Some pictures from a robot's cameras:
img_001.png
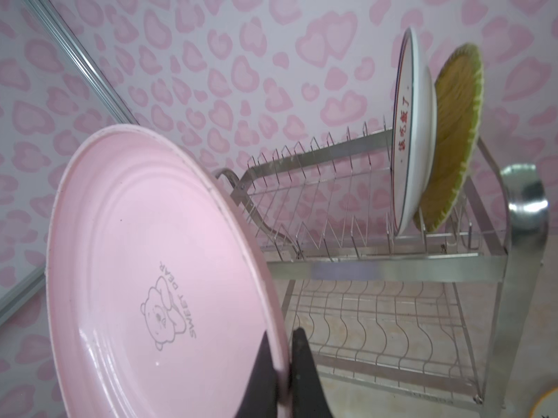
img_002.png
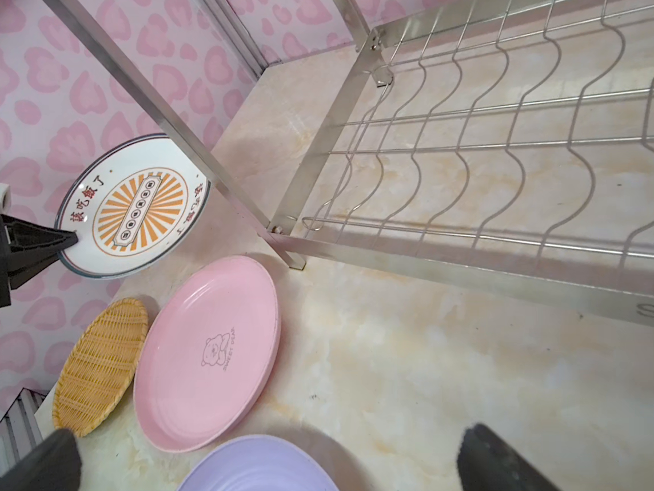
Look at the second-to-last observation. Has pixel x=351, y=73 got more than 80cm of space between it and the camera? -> no
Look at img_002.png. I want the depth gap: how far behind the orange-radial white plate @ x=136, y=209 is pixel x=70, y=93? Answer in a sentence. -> Along the optical axis, pixel x=70, y=93 is offset behind the orange-radial white plate @ x=136, y=209 by 13.2cm.
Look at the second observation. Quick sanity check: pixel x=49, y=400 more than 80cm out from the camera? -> no
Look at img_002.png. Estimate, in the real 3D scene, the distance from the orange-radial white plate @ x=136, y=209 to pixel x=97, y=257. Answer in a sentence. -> distance from the orange-radial white plate @ x=136, y=209 to pixel x=97, y=257 is roughly 6.9cm
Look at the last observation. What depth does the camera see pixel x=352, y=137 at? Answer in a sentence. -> In camera coordinates, pixel x=352, y=137 has a depth of 49.4cm.
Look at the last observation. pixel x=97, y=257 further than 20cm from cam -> yes
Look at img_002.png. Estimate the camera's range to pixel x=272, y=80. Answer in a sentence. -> The camera is separated from pixel x=272, y=80 by 71.6cm.
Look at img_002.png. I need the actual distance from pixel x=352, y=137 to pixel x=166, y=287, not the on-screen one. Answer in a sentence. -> The actual distance between pixel x=352, y=137 and pixel x=166, y=287 is close to 32.4cm.
